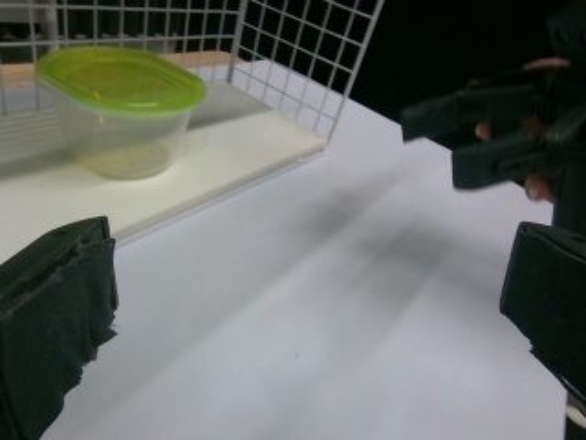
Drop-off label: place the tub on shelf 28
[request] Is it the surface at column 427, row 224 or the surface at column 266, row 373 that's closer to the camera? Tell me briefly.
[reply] The surface at column 266, row 373, it seems.
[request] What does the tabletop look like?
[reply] A smooth, white surface
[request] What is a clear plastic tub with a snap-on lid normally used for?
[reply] It is normally used for storing food or other small items.
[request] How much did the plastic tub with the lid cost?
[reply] The photo doesn't show its price, so I can't tell.
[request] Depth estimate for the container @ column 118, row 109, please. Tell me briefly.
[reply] 0.231 metres, roughly.
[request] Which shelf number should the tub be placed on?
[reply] Shelf 28
